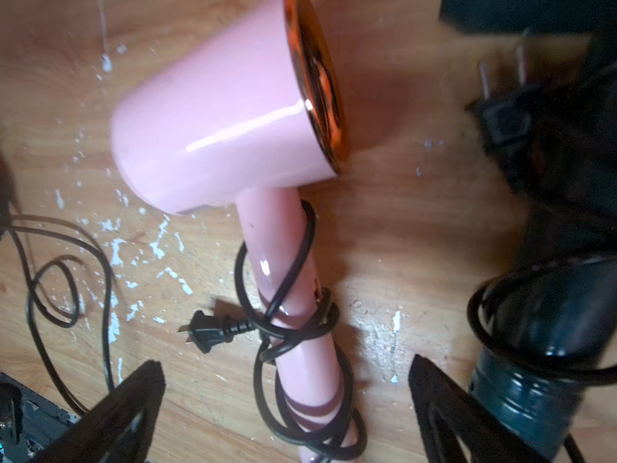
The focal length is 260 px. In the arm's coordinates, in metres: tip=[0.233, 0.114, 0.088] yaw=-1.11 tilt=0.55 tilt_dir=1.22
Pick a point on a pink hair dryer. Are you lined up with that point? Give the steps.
Pink hair dryer: pixel (230, 129)
Where the gripper would land: (315, 333)
Error right in the picture ≈ -0.029 m
Error up in the picture ≈ 0.086 m
Picture right, in the arm's axes = (cos(yaw), sin(yaw)) = (cos(-1.11), sin(-1.11)) = (0.445, -0.896)
Picture up, in the arm's axes = (-sin(yaw), cos(yaw)) = (0.896, 0.445)
Move = error right × picture right + error up × picture up = -0.029 × (0.445, -0.896) + 0.086 × (0.896, 0.445) = (0.064, 0.064) m
Goal = tip + move = (0.233, 0.114) + (0.064, 0.064) = (0.297, 0.178) m
Distance to move = √(0.064² + 0.064²) = 0.091 m
Lined up (within 0.02 m)? 0.091 ≥ 0.02, so no
